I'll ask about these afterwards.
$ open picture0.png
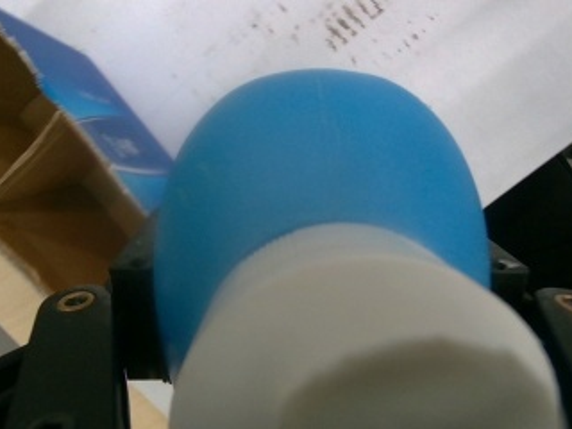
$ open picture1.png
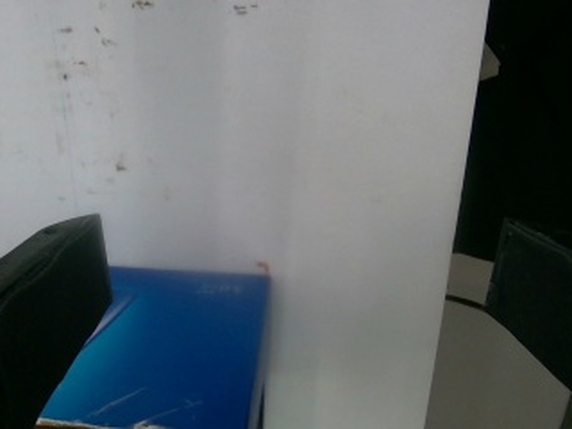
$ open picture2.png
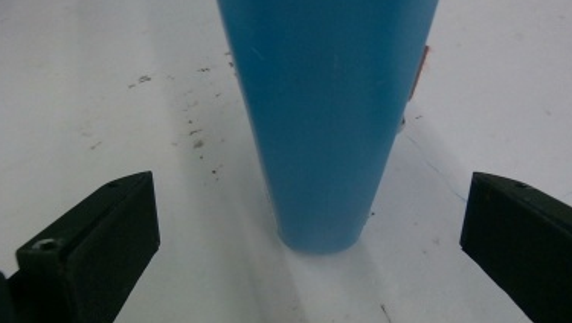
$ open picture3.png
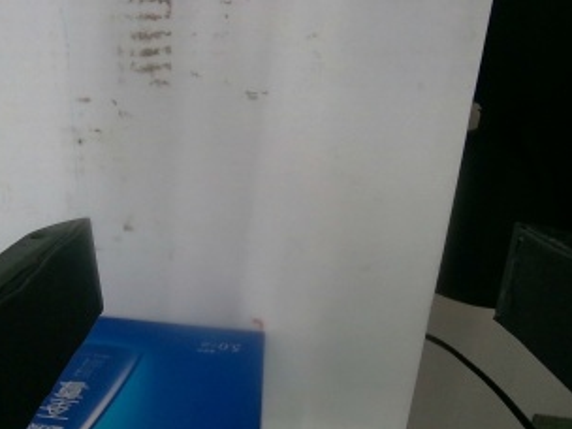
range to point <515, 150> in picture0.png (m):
0.413
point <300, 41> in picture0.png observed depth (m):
0.385
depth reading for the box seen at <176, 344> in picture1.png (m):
0.216
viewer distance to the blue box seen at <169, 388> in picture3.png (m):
0.267
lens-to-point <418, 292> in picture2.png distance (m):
0.154
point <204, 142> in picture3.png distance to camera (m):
0.309
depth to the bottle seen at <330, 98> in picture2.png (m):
0.084
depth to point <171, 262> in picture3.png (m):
0.334
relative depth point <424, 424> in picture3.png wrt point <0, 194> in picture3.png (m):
0.954
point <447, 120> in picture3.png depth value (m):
0.314
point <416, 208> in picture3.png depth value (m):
0.331
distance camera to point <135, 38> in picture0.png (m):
0.380
